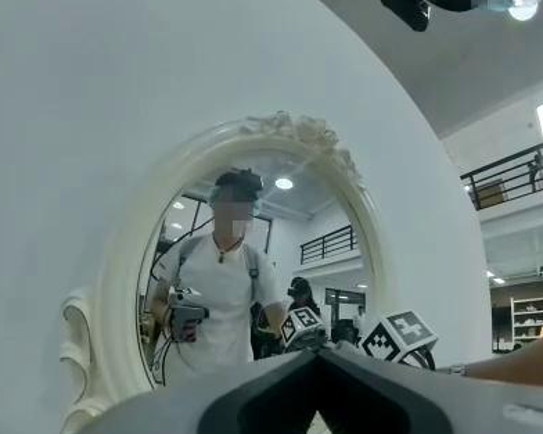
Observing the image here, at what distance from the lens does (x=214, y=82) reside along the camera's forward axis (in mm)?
401

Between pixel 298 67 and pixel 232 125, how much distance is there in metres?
0.365

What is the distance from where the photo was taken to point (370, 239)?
0.447 metres

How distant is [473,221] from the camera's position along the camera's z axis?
1.111 metres

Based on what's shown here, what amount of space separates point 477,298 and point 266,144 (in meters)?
1.346

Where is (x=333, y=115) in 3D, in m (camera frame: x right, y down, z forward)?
(0.160, -0.282, 0.542)

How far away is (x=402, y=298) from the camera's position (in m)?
0.427

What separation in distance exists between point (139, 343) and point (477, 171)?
174.03 inches

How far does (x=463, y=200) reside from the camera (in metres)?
1.082

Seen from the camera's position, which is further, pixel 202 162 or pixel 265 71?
pixel 265 71

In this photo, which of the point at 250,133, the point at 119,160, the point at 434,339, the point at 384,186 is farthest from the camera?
the point at 384,186

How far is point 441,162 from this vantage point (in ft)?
3.296

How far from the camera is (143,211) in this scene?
10.47 inches

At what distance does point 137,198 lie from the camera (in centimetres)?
26.9

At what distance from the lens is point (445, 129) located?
3.174 metres

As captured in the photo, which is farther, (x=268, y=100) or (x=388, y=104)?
(x=388, y=104)

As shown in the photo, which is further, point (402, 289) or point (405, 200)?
point (405, 200)

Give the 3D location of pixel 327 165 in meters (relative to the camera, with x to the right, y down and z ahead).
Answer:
(0.121, -0.116, 0.452)

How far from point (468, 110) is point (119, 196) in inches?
189.67

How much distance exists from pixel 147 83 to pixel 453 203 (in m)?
1.364

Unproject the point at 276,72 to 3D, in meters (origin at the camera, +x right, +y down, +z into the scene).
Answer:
(0.002, -0.370, 0.500)

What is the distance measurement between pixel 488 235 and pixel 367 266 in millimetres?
3312

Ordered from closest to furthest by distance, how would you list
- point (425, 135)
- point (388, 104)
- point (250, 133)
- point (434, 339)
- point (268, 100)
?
point (434, 339), point (250, 133), point (268, 100), point (388, 104), point (425, 135)
